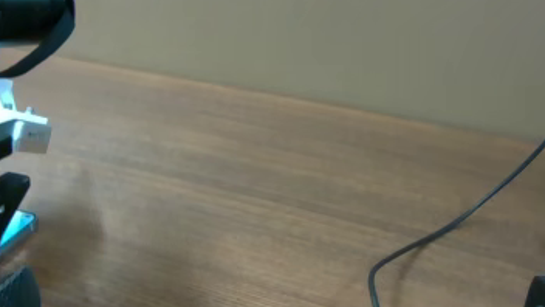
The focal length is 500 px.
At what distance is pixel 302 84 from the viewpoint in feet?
2.12

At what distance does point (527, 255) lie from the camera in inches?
15.78

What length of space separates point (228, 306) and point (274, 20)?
386mm

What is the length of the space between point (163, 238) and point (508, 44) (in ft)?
1.38

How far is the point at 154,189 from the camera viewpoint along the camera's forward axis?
45.4 centimetres

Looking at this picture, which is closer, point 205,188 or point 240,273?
point 240,273

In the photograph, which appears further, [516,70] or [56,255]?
[516,70]

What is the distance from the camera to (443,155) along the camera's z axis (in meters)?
0.54

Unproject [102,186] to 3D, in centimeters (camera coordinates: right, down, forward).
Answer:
(-15.0, 2.9, 45.3)

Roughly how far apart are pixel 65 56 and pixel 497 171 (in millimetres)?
612

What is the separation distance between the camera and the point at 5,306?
0.09 meters

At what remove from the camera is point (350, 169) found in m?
0.50

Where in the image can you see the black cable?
(527, 163)

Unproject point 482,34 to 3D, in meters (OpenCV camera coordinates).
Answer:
(0.236, -0.133, 0.549)

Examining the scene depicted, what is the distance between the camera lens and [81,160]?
49.1 cm

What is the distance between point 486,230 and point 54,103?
19.31 inches

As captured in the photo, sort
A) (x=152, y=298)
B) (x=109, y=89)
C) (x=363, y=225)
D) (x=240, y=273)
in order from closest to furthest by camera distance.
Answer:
(x=152, y=298)
(x=240, y=273)
(x=363, y=225)
(x=109, y=89)

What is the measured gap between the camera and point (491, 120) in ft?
1.94
